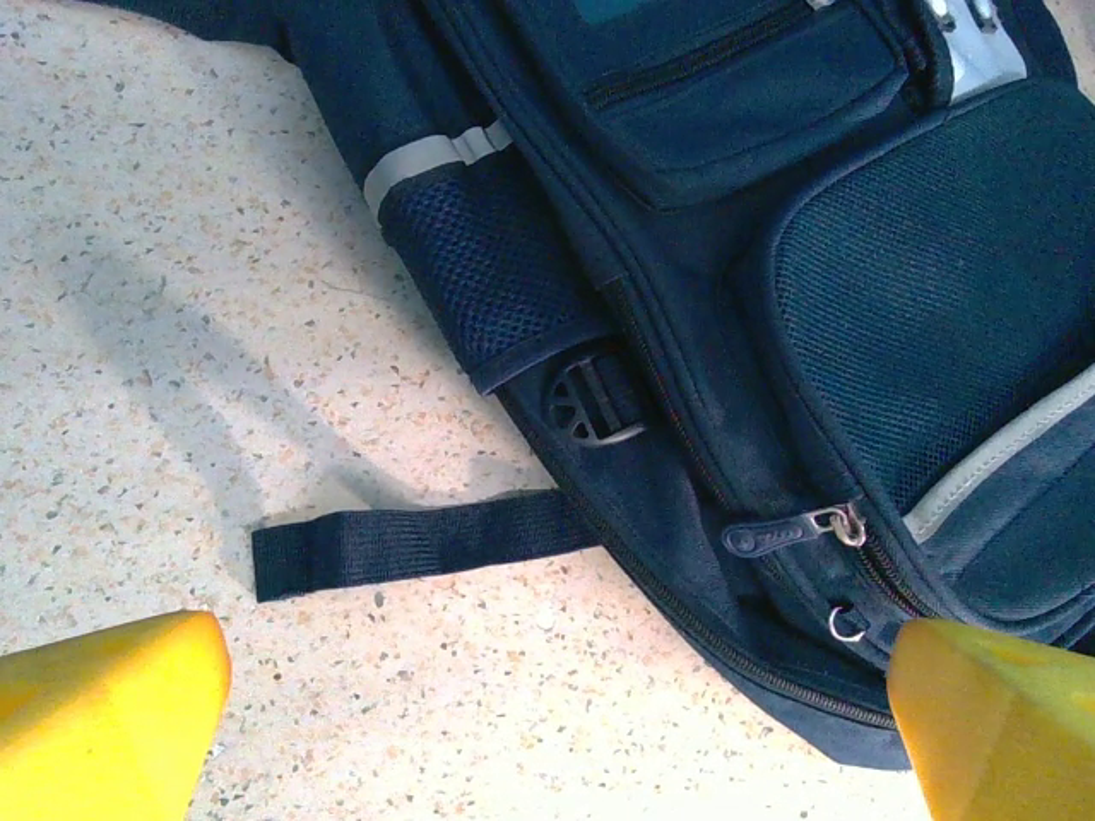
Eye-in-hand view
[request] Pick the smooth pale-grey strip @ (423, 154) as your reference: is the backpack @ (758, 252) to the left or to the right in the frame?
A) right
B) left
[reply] A
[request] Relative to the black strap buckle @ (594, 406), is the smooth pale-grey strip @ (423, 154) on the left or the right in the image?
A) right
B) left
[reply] B
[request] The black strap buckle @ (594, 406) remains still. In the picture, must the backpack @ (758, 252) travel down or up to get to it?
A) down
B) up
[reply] A
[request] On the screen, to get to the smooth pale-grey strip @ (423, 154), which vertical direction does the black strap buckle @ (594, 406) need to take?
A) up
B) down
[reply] A
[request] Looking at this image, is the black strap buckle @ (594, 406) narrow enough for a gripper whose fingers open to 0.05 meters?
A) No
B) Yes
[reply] B
